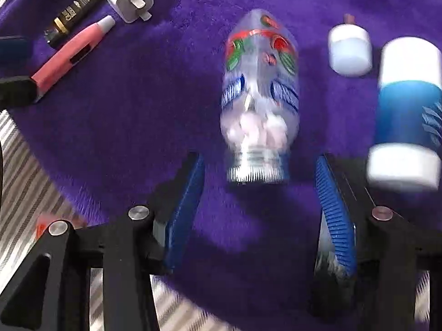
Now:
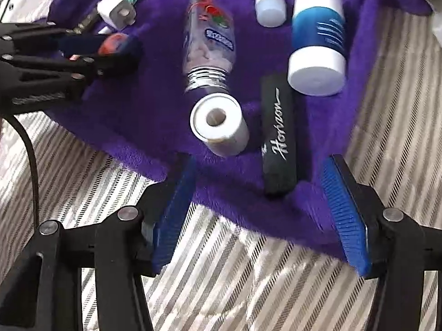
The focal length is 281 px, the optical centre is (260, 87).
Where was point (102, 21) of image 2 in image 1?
[105, 4]
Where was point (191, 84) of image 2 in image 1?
[238, 171]
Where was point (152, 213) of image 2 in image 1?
on the gripper
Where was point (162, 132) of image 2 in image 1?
hidden
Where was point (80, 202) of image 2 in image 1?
hidden
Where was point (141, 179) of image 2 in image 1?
hidden
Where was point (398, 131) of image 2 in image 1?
out of view
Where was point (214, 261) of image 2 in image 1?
out of view
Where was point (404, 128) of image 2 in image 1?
out of view
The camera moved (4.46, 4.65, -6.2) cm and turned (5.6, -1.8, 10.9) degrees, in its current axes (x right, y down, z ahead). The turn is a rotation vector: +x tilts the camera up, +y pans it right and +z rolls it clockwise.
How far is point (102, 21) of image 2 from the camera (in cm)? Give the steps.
In image 1: (105, 4)
Lens distortion: too large to triangulate
Estimated depth ≈ 26.4 cm
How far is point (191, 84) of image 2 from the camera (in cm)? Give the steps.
In image 1: (238, 171)
Lens distortion: small
Without the rotation = (238, 171) rotated by (-5.6, 1.8, -10.9) degrees = (266, 204)
Shift in y = 204 - 84 = 120 px
Pixels from centre = 204 - 87 = 117 px
Depth = (focal length × move down - pixels from centre × move ahead) / shift = (281 × 4.65 - 117 × (-6.2)) / 120 = (1306.65 - (-725.4)) / 120 = 2032.05 / 120 = 16.9 cm
